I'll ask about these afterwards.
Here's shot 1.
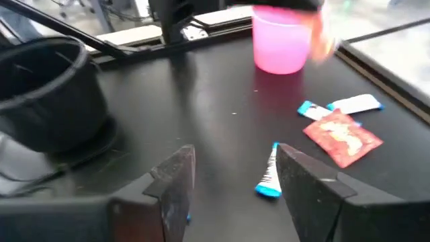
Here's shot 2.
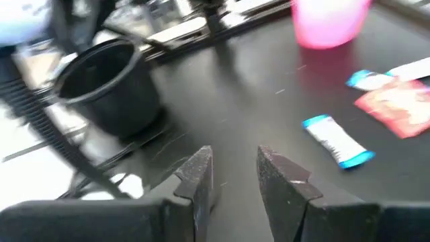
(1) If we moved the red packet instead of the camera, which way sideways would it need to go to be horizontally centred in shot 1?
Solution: Left.
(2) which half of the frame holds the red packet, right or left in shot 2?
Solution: Right.
